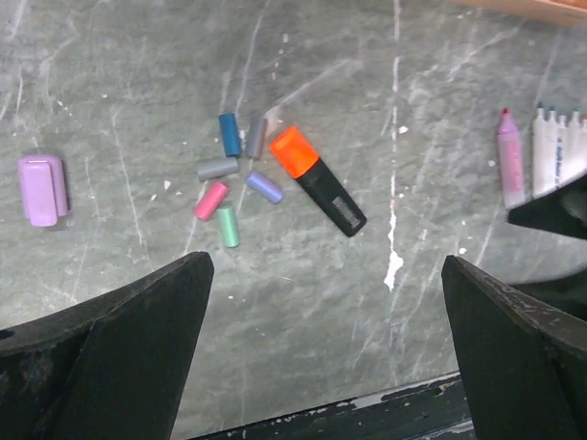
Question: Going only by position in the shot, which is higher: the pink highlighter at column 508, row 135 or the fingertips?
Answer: The pink highlighter at column 508, row 135

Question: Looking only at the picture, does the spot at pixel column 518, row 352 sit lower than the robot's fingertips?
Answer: Yes

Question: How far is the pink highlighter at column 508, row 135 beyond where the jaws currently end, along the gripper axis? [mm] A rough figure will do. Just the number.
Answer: 242

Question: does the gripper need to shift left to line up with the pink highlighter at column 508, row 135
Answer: No

